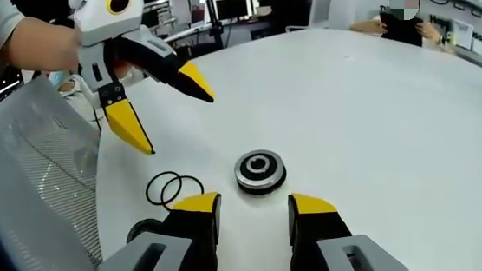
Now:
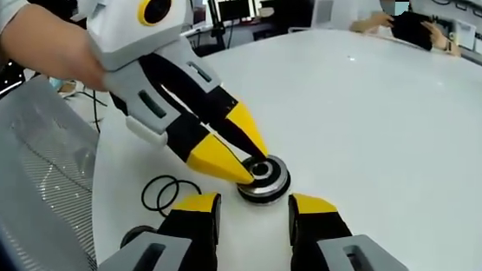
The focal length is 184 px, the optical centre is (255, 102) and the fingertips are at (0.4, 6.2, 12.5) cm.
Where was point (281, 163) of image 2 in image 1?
[277, 158]
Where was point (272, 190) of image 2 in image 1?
[269, 183]
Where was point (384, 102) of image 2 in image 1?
[380, 102]
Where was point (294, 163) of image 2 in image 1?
[290, 159]
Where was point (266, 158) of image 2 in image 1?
[263, 153]
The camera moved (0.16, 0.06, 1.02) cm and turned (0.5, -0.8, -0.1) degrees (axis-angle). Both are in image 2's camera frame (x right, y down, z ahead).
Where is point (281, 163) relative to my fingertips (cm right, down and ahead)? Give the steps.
Same point in image 1: (277, 158)
Lens distortion: small
Corrected for the turn = (277, 158) rotated by (-0.5, 0.8, 0.1) degrees = (280, 160)
Disparity in y = 160 − 163 = -3 px, too small to triangulate
Depth by eye ≈ 13.8 cm
Right of the camera ≈ 2.1 cm
Down from the camera ≈ 4.8 cm
From the fingertips = (right, down, depth) − fingertips = (2.1, 4.8, 13.8) − (0.4, 6.2, 12.5) = (1.7, -1.4, 1.3) cm
Between the fingers? maybe
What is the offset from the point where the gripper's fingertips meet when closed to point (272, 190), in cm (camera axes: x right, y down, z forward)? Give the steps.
Same point in image 1: (269, 183)
Lens distortion: small
Corrected for the turn = (269, 183) rotated by (-0.5, 0.8, 0.1) degrees = (272, 185)
Disparity in y = 185 − 190 = -5 px, too small to triangulate
Depth by eye ≈ 12.1 cm
Right of the camera ≈ 1.3 cm
Down from the camera ≈ 6.3 cm
From the fingertips = (right, down, depth) − fingertips = (1.3, 6.3, 12.1) − (0.4, 6.2, 12.5) = (0.9, 0.1, -0.4) cm
Between the fingers? yes
